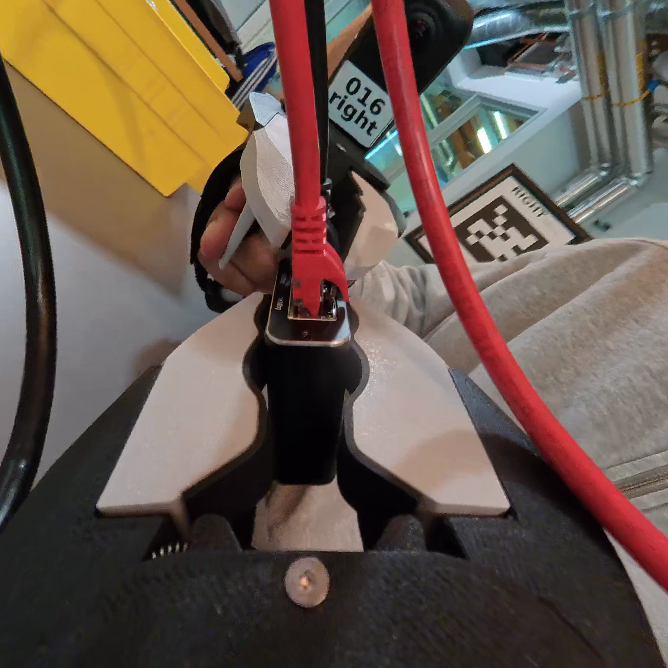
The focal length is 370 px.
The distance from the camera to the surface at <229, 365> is 92 mm.
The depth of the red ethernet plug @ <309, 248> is 93 mm.
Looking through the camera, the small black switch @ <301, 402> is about 103 mm away.
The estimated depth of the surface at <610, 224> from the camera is 2823 mm.
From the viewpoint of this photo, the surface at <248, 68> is 1725 mm away.
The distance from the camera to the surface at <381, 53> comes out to 77 mm.
